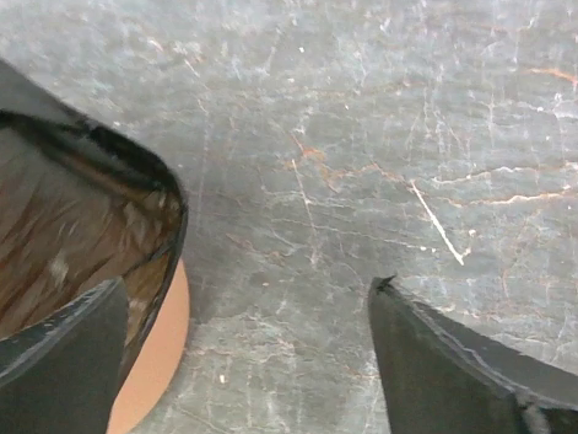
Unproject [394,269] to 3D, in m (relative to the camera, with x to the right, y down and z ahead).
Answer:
(0.073, 0.037, 0.377)

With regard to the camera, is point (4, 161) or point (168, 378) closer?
point (4, 161)

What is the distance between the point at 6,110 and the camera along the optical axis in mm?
172

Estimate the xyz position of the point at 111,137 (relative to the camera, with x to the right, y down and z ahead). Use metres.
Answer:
(-0.070, -0.031, 0.205)

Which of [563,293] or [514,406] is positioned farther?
[563,293]

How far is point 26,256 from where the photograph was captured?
169 millimetres

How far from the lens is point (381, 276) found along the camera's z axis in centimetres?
37.8

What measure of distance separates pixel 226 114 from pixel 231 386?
211 millimetres

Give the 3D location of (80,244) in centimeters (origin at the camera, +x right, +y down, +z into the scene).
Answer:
(-7.4, 1.0, 18.4)

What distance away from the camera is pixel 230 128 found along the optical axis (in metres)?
0.425

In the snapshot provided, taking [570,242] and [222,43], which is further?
[222,43]

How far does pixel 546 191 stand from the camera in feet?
1.226

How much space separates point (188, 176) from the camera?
42.1cm

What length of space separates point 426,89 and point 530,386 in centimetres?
35.6

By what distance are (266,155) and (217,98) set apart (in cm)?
6.6

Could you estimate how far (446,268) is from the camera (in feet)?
1.220

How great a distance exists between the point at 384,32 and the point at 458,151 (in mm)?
112

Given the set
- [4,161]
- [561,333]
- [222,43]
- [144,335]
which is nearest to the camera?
[4,161]

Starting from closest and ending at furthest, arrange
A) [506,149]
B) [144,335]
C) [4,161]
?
[4,161], [144,335], [506,149]

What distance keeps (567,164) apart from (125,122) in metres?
0.338

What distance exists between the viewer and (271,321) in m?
0.383

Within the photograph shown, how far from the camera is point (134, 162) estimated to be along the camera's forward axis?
0.690 feet

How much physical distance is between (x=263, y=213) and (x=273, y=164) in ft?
0.129
